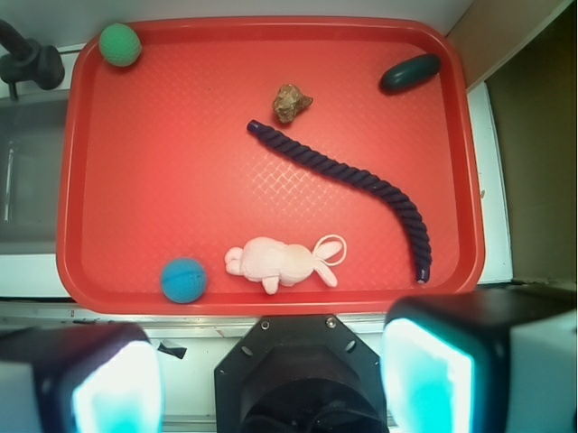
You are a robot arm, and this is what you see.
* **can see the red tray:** yes
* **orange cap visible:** no
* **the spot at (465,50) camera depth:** 283 mm
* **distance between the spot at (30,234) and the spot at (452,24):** 489 mm
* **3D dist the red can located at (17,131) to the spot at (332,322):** red can not found
